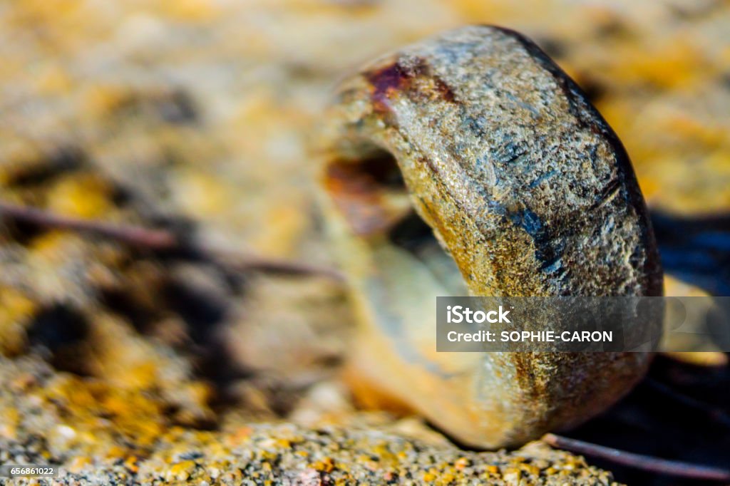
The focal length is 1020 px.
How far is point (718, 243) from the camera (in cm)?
11.0
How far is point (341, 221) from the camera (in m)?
0.101
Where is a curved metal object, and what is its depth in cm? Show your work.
Pixel: (487, 221)
Edges: (441, 35), (528, 437)
Span in pixels = √((528 − 441)² + (437 − 35)²) = 411 px
Physical span ≈ 3.2 cm
Depth = focal length × physical span ÷ span in pixels = 1020 × 3.2 ÷ 411 = 7.9 cm
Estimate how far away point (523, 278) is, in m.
0.075
